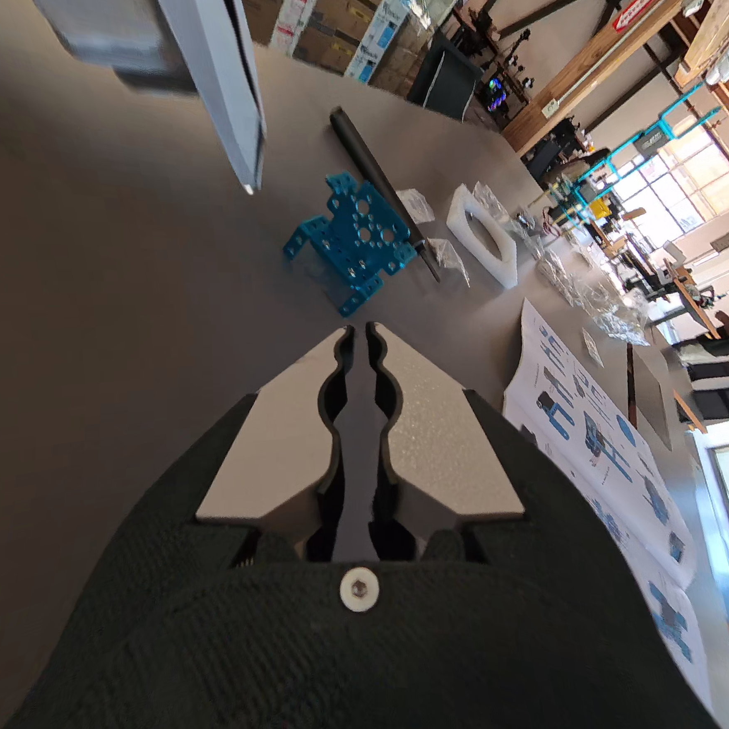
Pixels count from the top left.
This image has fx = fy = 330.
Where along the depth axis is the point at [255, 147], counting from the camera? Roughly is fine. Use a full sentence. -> The estimated depth of the point at [255, 147] from the camera is 14 cm.
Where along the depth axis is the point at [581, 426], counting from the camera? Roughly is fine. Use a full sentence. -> The estimated depth of the point at [581, 426] from the camera is 33 cm.
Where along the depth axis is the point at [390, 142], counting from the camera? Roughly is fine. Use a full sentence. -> The estimated depth of the point at [390, 142] from the camera is 39 cm.
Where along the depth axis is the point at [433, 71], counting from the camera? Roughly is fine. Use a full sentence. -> The estimated depth of the point at [433, 71] from the camera is 171 cm.
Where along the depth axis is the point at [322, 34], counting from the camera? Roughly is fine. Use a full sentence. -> The estimated depth of the point at [322, 34] from the camera is 268 cm.
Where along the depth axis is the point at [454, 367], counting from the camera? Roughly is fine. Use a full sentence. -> The estimated depth of the point at [454, 367] from the camera is 27 cm.
